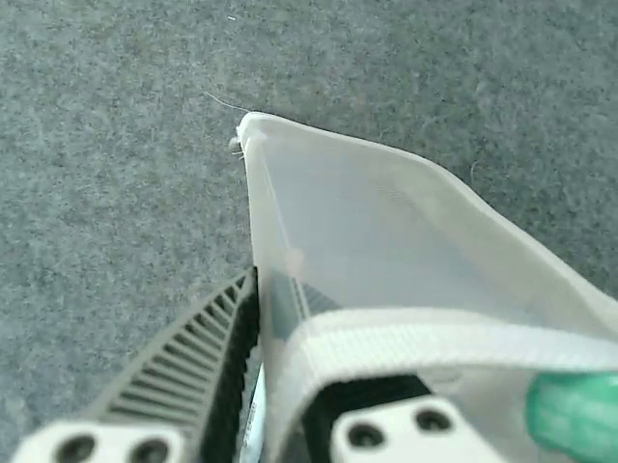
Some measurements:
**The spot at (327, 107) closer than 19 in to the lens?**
Yes

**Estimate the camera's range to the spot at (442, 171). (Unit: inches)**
Roughly 11.8 in

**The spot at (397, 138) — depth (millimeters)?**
Roughly 297 mm

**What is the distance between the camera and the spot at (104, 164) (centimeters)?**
Roughly 26.3 cm

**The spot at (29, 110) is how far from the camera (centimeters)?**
Roughly 25.8 cm

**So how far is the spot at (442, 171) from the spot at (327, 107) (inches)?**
Roughly 3.5 in

